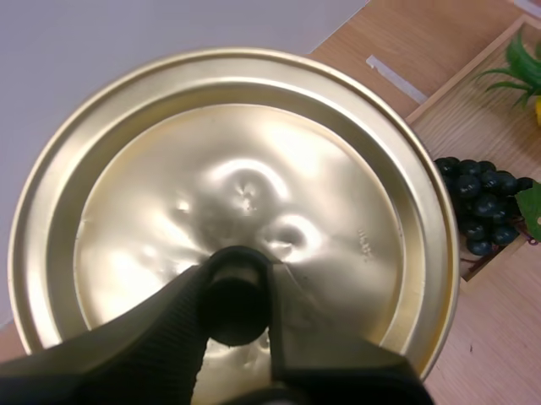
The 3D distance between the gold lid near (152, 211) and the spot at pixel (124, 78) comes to 6.6 cm.
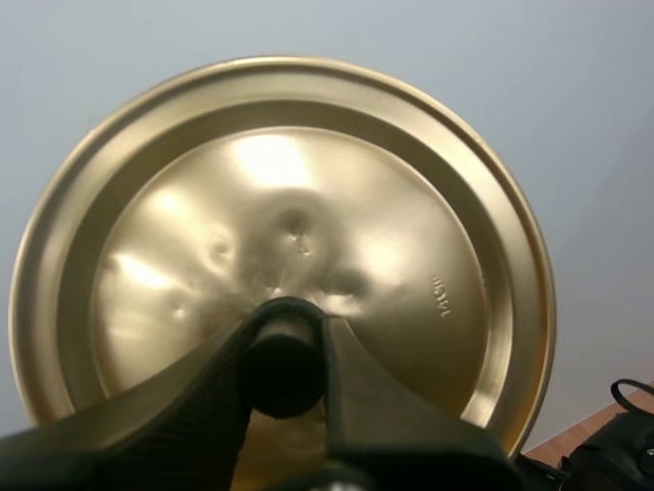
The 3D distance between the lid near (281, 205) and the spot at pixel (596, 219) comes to 46.1 cm.
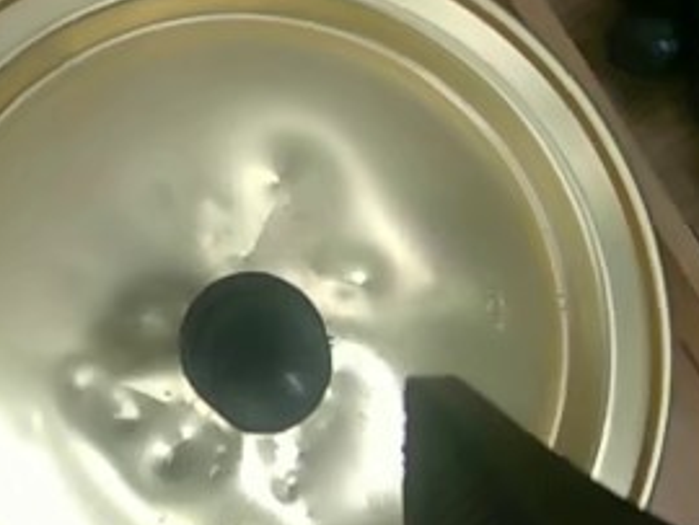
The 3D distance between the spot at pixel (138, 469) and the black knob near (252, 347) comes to 4.2 cm.
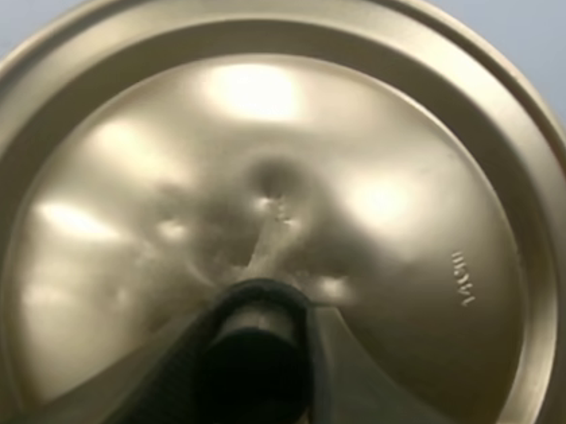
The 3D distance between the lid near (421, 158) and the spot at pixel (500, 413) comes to 8.5 cm.
